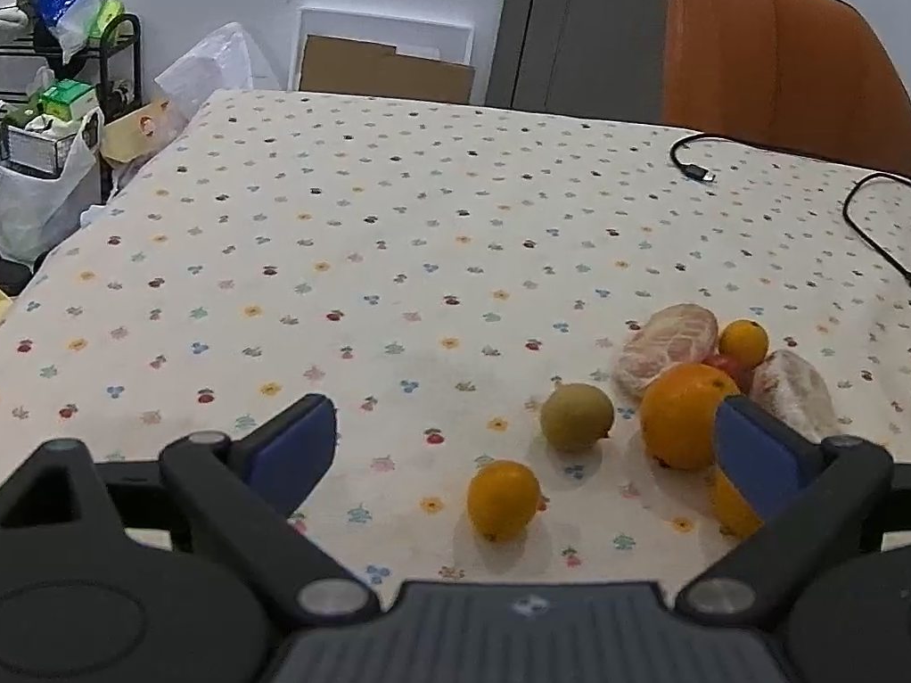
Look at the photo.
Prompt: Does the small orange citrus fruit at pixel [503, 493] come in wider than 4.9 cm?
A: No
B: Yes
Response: A: No

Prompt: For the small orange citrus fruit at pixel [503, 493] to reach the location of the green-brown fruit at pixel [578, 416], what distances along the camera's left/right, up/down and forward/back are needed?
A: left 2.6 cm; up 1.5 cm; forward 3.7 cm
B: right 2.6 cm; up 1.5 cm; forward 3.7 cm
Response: B: right 2.6 cm; up 1.5 cm; forward 3.7 cm

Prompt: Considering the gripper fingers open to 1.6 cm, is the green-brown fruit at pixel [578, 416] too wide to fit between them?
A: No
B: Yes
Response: B: Yes

